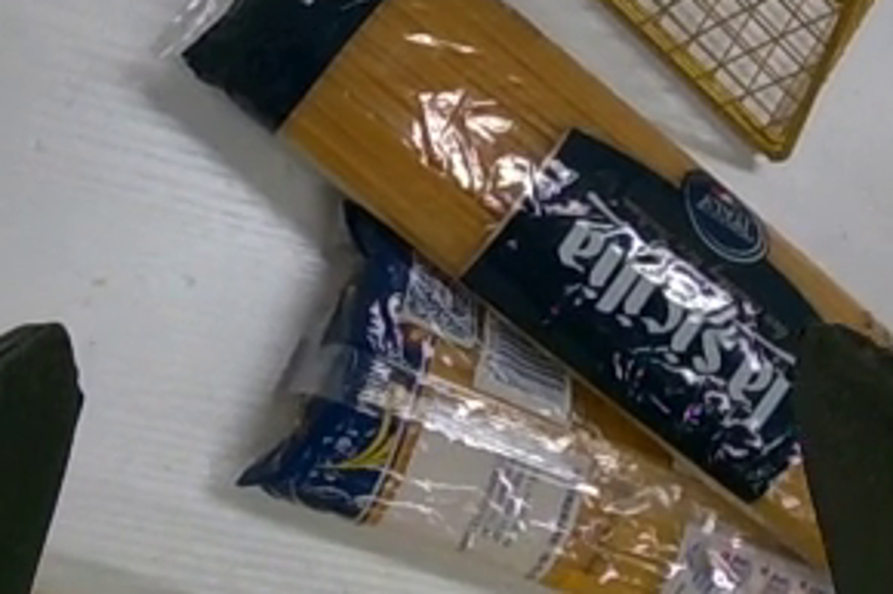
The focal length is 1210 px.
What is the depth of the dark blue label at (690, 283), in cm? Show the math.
Real size ≈ 6.6 cm
Edges: (606, 392), (746, 212)
Apparent size = √((746 - 606)² + (392 - 212)²) = 228 px
Distance = focal length · real size / apparent size = 1210 · 6.6 / 228 = 35.0 cm
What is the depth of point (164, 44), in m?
0.320
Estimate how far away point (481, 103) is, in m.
0.318
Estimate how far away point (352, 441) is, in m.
0.300
